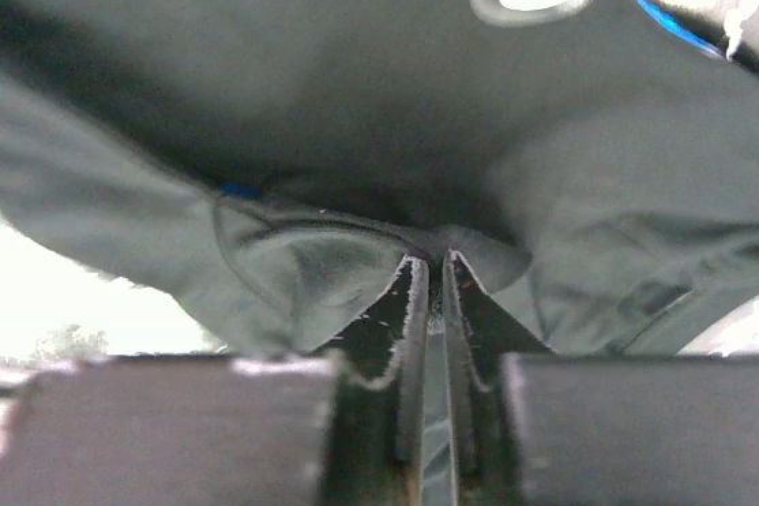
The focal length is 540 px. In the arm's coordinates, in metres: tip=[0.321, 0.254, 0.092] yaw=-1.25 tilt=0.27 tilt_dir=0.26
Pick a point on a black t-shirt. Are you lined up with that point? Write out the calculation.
Black t-shirt: at (409, 90)
Spot straight below the gripper: (433, 120)
Offset right in the picture ≈ -0.009 m
Offset up in the picture ≈ 0.014 m
Picture right, in the arm's axes = (cos(yaw), sin(yaw)) = (cos(-1.25), sin(-1.25)) = (0.315, -0.949)
Picture up, in the arm's axes = (-sin(yaw), cos(yaw)) = (0.949, 0.315)
Move = offset right × picture right + offset up × picture up = -0.009 × (0.315, -0.949) + 0.014 × (0.949, 0.315) = (0.010, 0.013) m
New position = tip + move = (0.321, 0.254) + (0.010, 0.013) = (0.331, 0.267) m
Length of the move = √(0.010² + 0.013²) = 0.016 m
Lined up (within 0.02 m)? 0.016 < 0.02, so yes
